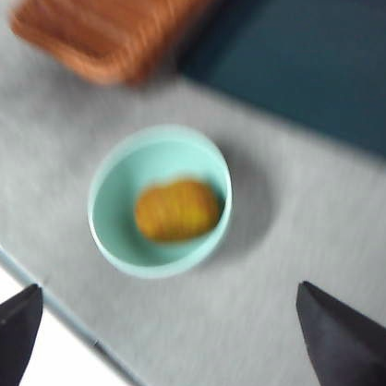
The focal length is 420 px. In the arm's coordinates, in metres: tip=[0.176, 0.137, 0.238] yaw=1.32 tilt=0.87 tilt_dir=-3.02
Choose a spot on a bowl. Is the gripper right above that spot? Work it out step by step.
Bowl: pixel (108, 226)
Spot straight below the gripper: (283, 349)
Error right in the picture: about -0.127 m
Error up in the picture: about 0.094 m
Picture right, in the arm's axes = (cos(yaw), sin(yaw)) = (cos(1.32), sin(1.32)) = (0.248, 0.969)
Picture up, in the arm's axes = (-sin(yaw), cos(yaw)) = (-0.969, 0.248)
Move = error right * picture right + error up * picture up = -0.127 * (0.248, 0.969) + 0.094 * (-0.969, 0.248) = (-0.123, -0.100) m
Target = tip + move = (0.176, 0.137) + (-0.123, -0.100) = (0.053, 0.037) m
Distance to move = sqrt((-0.123)^2 + (-0.100)^2) = 0.159 m
Lined up (within 0.02 m)? 0.159 >= 0.02, so no
